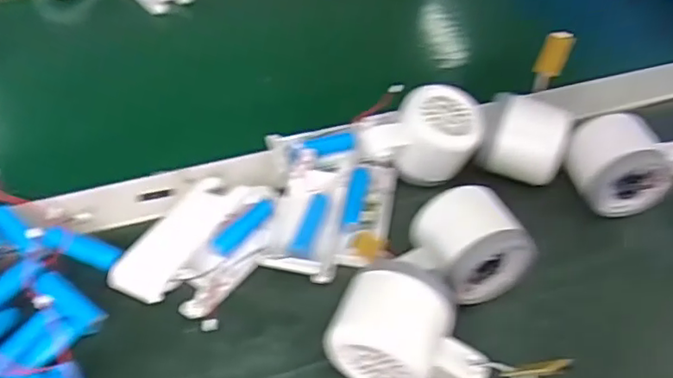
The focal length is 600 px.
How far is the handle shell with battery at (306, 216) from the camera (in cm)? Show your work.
Edge pixels: (348, 161), (311, 282)
Real size ≈ 8.7 cm
Apparent size = √((348 - 311)² + (282 - 161)²) = 127 px
Depth = focal length · real size / apparent size = 600 · 8.7 / 127 = 41.1 cm
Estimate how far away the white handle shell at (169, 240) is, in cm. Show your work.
Edge pixels: (221, 178), (127, 294)
Real size ≈ 10.0 cm
Apparent size = √((221 - 127)² + (294 - 178)²) = 149 px
Depth = focal length · real size / apparent size = 600 · 10.0 / 149 = 40.3 cm
